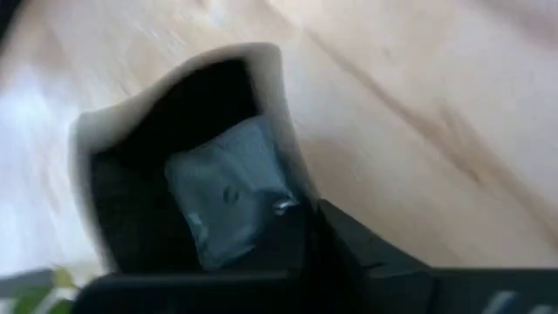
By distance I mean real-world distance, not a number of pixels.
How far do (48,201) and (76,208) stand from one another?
0.151 feet

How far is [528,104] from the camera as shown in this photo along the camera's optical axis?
0.313 feet

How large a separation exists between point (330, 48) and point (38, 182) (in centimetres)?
27.9

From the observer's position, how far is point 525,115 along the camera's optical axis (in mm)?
96

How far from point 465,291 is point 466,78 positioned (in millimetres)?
96

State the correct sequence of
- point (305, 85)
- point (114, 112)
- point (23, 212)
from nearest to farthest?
1. point (305, 85)
2. point (114, 112)
3. point (23, 212)

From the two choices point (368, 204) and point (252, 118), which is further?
point (252, 118)

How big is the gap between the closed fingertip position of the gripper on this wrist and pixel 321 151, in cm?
3.1

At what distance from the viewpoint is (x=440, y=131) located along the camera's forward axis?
107 millimetres

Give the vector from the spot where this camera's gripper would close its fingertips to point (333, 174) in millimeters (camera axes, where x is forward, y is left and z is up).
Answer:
(15, -13, 13)

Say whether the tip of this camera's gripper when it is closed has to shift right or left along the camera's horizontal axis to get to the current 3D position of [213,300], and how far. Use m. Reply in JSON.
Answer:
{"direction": "left", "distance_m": 0.019}

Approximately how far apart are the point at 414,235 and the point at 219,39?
14.7cm

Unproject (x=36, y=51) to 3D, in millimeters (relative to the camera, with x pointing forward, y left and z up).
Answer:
(284, 249, 110)

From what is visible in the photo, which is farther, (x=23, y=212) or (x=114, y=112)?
(x=23, y=212)

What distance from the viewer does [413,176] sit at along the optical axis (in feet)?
0.359

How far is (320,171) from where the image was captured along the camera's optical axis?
128 mm

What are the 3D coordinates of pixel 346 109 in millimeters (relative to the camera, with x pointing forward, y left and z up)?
(125, -29, 22)

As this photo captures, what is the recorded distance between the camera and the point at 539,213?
9.1cm

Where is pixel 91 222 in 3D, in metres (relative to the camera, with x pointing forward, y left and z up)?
(0.206, 0.139, -0.046)

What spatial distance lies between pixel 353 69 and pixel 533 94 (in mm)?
64

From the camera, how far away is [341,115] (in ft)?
0.414

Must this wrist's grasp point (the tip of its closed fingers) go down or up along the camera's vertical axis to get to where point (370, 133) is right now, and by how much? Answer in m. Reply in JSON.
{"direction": "up", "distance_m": 0.030}

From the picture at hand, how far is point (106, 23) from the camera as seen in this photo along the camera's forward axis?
23.0 cm

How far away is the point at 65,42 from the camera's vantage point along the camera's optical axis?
258 mm

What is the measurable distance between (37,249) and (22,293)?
49 mm

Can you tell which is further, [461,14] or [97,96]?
[97,96]

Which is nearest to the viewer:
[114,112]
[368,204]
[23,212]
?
[368,204]
